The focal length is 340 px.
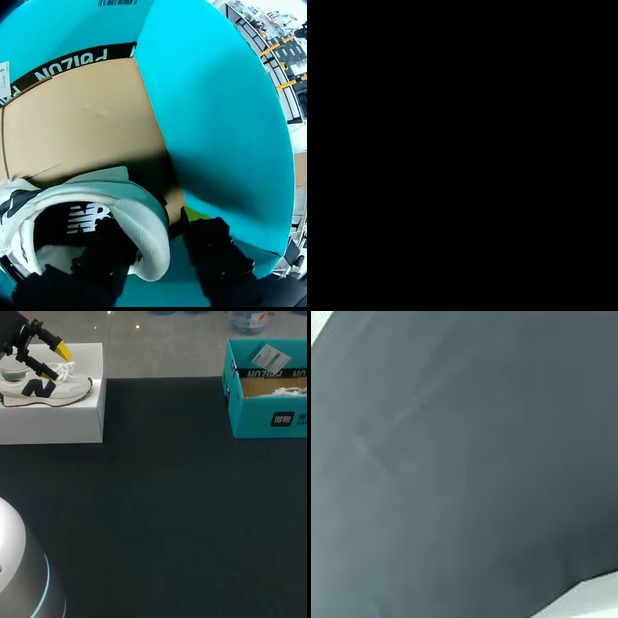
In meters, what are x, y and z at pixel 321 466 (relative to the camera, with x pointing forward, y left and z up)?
(0.719, 0.325, 0.000)

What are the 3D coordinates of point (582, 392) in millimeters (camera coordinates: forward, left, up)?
(345, -130, 78)

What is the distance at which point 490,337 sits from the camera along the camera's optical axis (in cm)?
42.0

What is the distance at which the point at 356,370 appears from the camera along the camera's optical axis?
621 mm

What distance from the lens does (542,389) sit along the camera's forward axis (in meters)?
0.376

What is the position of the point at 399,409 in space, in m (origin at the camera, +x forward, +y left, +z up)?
(0.538, 0.104, 0.092)

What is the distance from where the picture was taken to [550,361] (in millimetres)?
368

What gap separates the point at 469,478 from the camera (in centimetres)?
44.5

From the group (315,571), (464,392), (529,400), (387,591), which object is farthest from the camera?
(315,571)

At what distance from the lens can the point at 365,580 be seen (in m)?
0.601

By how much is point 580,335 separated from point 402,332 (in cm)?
30.7

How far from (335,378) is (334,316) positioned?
15.8 cm

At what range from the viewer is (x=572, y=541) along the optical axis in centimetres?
35.1

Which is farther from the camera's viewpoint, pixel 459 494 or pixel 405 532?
pixel 405 532

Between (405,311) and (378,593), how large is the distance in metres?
0.506

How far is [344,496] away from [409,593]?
0.822 feet

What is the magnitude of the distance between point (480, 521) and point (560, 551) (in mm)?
117

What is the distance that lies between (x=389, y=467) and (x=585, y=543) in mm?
344

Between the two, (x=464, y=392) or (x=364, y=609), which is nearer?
(x=464, y=392)

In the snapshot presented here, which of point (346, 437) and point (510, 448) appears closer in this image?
point (510, 448)

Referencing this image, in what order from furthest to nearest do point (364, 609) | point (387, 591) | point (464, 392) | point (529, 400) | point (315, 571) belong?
point (315, 571)
point (364, 609)
point (387, 591)
point (464, 392)
point (529, 400)

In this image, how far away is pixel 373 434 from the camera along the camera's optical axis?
58.4 cm

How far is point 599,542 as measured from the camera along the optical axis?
0.331 m
